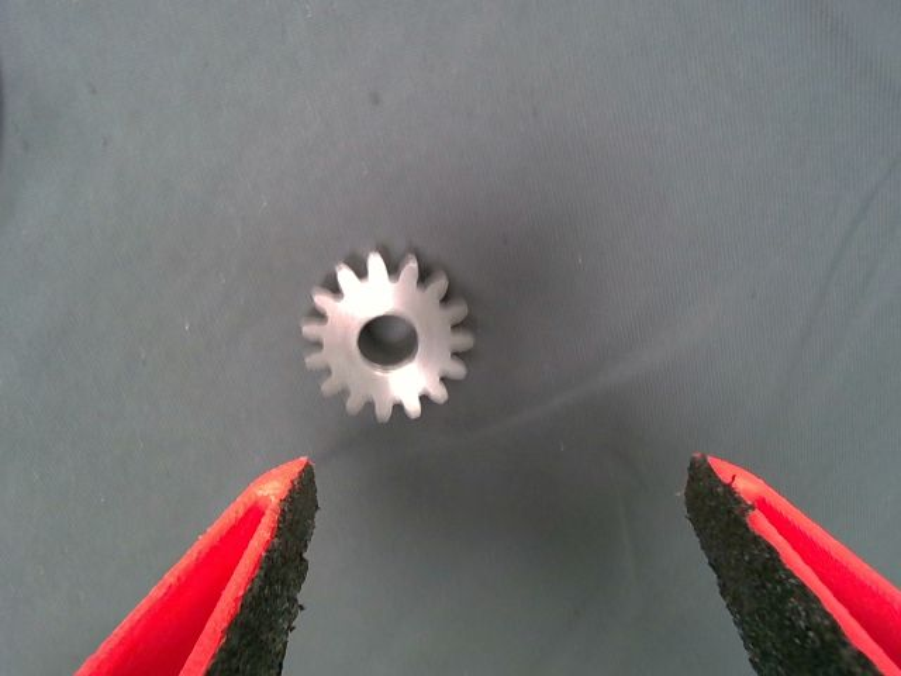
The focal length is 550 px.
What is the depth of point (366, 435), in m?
0.17
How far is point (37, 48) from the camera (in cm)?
12.7
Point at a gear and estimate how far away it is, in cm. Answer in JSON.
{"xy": [399, 379], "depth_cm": 13.6}
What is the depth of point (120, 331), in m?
0.15
